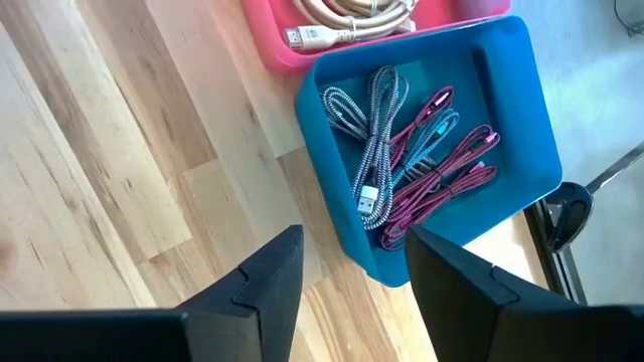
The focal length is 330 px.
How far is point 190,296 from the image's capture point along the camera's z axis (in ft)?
0.841

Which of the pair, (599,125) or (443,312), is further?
(599,125)

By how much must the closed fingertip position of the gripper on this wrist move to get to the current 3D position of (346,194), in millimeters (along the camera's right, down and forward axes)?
(3, -9, 142)

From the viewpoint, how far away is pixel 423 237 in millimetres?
92

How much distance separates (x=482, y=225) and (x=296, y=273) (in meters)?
0.266

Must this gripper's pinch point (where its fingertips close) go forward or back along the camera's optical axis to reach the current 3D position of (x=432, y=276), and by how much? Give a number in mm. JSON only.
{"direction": "back", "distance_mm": 25}

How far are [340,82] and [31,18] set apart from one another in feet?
0.760

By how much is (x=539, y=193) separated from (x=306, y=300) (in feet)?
0.865

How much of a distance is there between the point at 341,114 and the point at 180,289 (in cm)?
19.9

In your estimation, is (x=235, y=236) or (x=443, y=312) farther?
(x=235, y=236)

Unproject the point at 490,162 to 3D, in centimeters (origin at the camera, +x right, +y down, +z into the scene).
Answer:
(19.6, -2.4, 39.5)

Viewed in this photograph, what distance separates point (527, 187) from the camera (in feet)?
1.184

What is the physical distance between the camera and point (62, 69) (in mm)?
225

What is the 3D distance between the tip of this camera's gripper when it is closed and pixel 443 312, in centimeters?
3.7

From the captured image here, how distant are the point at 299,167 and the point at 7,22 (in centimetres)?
22.2

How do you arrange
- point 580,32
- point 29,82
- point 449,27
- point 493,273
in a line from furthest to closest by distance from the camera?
point 580,32, point 449,27, point 29,82, point 493,273

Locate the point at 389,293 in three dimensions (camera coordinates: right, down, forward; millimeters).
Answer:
(63, 115, 337)

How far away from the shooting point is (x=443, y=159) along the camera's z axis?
1.108ft

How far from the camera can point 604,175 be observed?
211.1 centimetres

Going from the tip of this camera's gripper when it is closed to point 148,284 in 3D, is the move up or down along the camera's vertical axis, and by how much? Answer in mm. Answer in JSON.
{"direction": "down", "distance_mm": 58}

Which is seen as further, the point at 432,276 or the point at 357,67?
the point at 357,67

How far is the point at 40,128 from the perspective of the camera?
21.9 cm

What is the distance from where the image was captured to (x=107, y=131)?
23.5 centimetres

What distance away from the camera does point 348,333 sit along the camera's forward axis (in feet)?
1.036

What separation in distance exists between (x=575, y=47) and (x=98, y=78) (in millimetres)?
2548

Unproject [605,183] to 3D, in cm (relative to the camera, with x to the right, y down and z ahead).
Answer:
(180.5, 1.1, 211.2)

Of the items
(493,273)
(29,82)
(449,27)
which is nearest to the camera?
(493,273)
